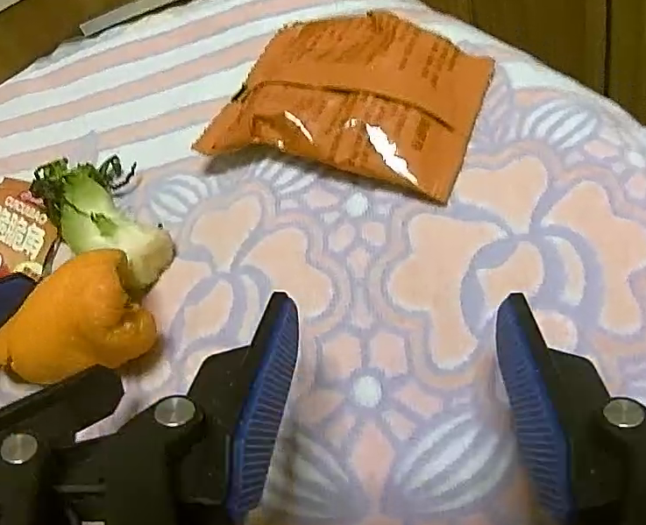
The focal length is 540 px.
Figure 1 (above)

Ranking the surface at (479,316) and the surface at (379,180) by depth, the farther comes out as the surface at (379,180).
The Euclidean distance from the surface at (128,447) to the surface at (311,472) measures 7.5 cm.
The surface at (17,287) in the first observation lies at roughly 18.9 cm from the camera.
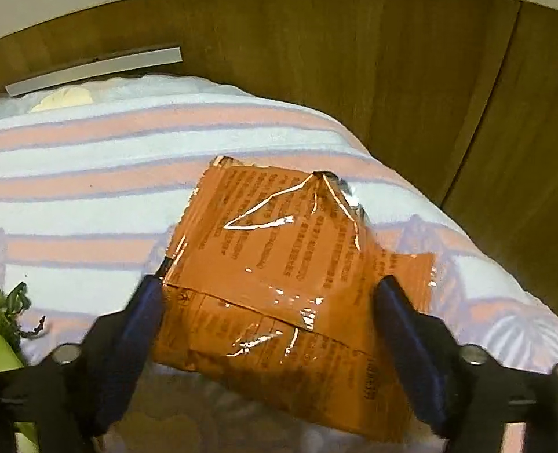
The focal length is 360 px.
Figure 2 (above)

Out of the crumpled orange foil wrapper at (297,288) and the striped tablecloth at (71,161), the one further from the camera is the striped tablecloth.
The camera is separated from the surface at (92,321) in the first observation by 16.6 cm.
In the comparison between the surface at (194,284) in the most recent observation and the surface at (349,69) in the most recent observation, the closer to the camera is the surface at (194,284) in the most recent observation.
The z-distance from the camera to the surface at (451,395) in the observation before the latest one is 14.1 cm.
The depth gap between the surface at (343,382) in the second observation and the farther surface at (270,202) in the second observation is 2.7 cm.
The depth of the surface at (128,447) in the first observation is 7.6 cm.
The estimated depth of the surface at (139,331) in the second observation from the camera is 8.7 cm.
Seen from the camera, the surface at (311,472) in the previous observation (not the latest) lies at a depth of 14.0 cm.
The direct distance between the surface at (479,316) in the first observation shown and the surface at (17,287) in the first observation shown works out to 16.9 cm.
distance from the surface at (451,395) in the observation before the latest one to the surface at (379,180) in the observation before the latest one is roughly 7.7 cm
